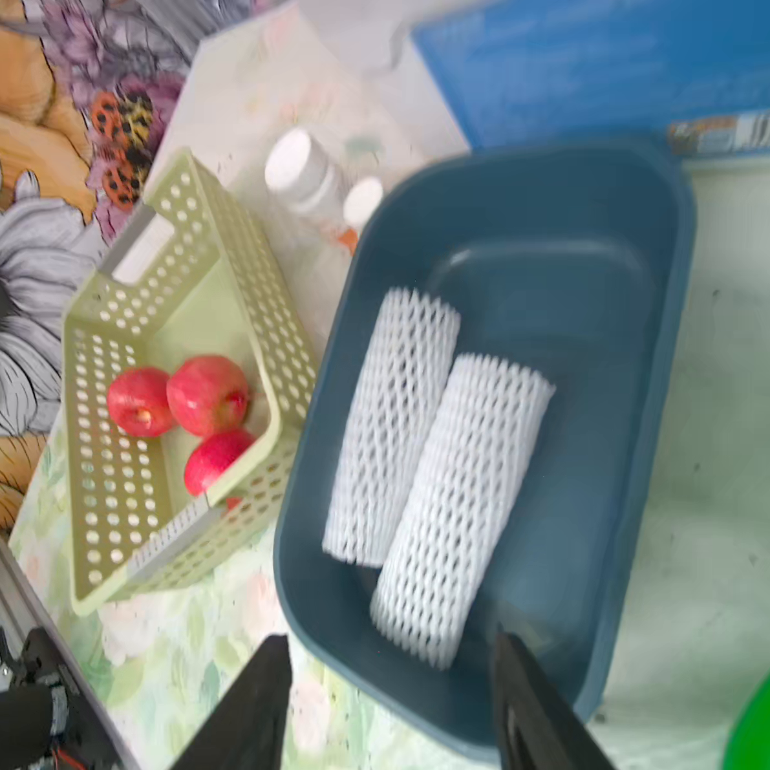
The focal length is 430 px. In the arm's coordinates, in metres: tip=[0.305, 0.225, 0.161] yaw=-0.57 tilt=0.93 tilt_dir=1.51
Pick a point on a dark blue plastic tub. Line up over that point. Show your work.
Dark blue plastic tub: pixel (546, 238)
Spot straight below the gripper: (557, 600)
Offset right in the picture: about 0.014 m (measured parallel to the ground, though from here the point appears left of the landing spot)
Offset up in the picture: about 0.185 m
Picture right, in the arm's axes = (cos(yaw), sin(yaw)) = (cos(-0.57), sin(-0.57)) = (0.842, -0.540)
Picture up, in the arm's axes = (-sin(yaw), cos(yaw)) = (0.540, 0.842)
Move = offset right * picture right + offset up * picture up = 0.014 * (0.842, -0.540) + 0.185 * (0.540, 0.842) = (0.112, 0.148) m
Target = tip + move = (0.305, 0.225) + (0.112, 0.148) = (0.417, 0.373) m
Distance to move = sqrt(0.112^2 + 0.148^2) = 0.186 m
Lined up before moving (within 0.02 m)? 0.186 >= 0.02, so no
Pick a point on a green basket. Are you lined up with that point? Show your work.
Green basket: pixel (210, 297)
Spot straight below the gripper: (557, 600)
Offset right in the picture: about -0.315 m
Offset up in the picture: about 0.250 m
Picture right, in the arm's axes = (cos(yaw), sin(yaw)) = (cos(-0.57), sin(-0.57)) = (0.842, -0.540)
Picture up, in the arm's axes = (-sin(yaw), cos(yaw)) = (0.540, 0.842)
Move = offset right * picture right + offset up * picture up = -0.315 * (0.842, -0.540) + 0.250 * (0.540, 0.842) = (-0.130, 0.381) m
Target = tip + move = (0.305, 0.225) + (-0.130, 0.381) = (0.175, 0.606) m
Distance to move = sqrt((-0.130)^2 + 0.381^2) = 0.403 m
Lined up (within 0.02 m)? 0.403 >= 0.02, so no
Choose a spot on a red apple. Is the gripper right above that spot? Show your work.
Red apple: pixel (205, 389)
Spot straight below the gripper: (557, 600)
Offset right in the picture: about -0.234 m
Offset up in the picture: about 0.129 m
Picture right, in the arm's axes = (cos(yaw), sin(yaw)) = (cos(-0.57), sin(-0.57)) = (0.842, -0.540)
Picture up, in the arm's axes = (-sin(yaw), cos(yaw)) = (0.540, 0.842)
Move = offset right * picture right + offset up * picture up = -0.234 * (0.842, -0.540) + 0.129 * (0.540, 0.842) = (-0.127, 0.235) m
Target = tip + move = (0.305, 0.225) + (-0.127, 0.235) = (0.178, 0.460) m
Distance to move = sqrt((-0.127)^2 + 0.235^2) = 0.267 m
Lined up (within 0.02 m)? 0.267 >= 0.02, so no
